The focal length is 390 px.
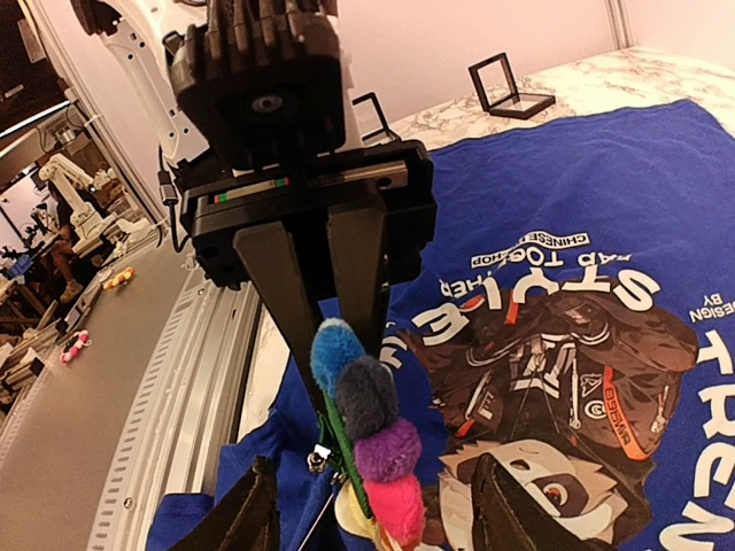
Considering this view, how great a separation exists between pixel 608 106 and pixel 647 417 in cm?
40.5

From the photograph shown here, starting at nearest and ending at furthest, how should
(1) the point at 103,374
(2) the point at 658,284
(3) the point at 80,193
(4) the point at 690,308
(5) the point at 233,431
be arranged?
(4) the point at 690,308 < (2) the point at 658,284 < (5) the point at 233,431 < (1) the point at 103,374 < (3) the point at 80,193

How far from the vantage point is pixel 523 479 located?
0.15 meters

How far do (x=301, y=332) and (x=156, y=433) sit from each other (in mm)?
266

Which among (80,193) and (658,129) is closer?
(658,129)

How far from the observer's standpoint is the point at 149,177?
691 millimetres

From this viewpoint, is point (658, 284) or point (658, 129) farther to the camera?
point (658, 129)

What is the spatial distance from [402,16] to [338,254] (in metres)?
0.61

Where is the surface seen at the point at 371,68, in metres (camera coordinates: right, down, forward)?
(0.000, -0.350, 0.610)

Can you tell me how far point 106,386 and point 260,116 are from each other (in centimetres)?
45.5

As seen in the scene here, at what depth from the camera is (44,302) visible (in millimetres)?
2473

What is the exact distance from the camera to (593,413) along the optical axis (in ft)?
0.53

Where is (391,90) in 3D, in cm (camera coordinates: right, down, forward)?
(3.4, -32.0, 63.7)

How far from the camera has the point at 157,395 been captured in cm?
33.3

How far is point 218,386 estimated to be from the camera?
31.1 cm

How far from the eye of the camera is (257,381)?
277mm

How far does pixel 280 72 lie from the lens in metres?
0.07

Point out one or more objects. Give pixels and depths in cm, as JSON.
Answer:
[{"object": "brooch", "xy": [368, 425], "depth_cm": 8.4}]
